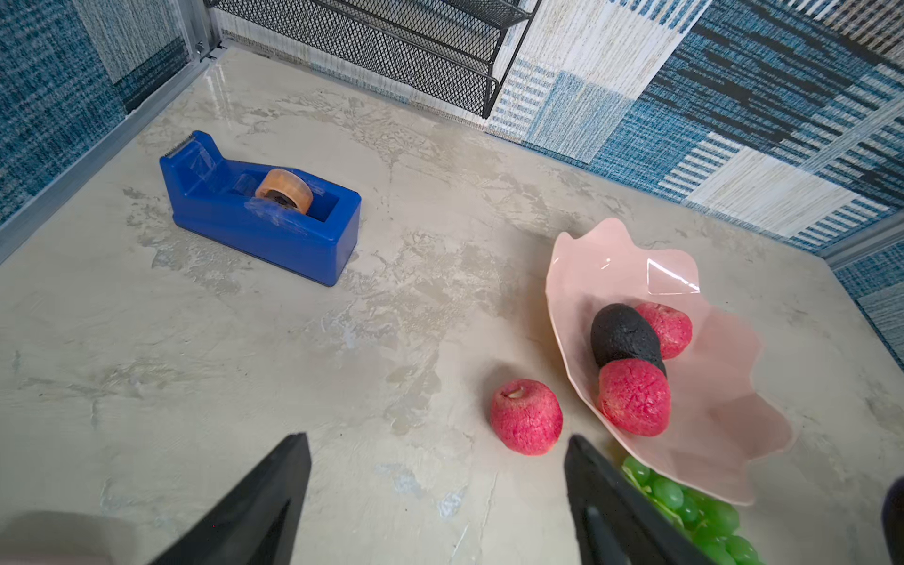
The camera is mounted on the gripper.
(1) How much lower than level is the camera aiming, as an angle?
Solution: Around 53°
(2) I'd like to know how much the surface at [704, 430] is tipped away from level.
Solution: Around 40°
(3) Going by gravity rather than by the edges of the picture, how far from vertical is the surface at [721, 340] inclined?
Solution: Around 41°
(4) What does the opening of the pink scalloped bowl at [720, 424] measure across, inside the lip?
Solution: Around 231 mm
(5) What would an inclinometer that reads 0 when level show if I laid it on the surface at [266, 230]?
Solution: Around 85°
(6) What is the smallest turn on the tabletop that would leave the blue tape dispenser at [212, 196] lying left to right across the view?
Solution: Around 12°
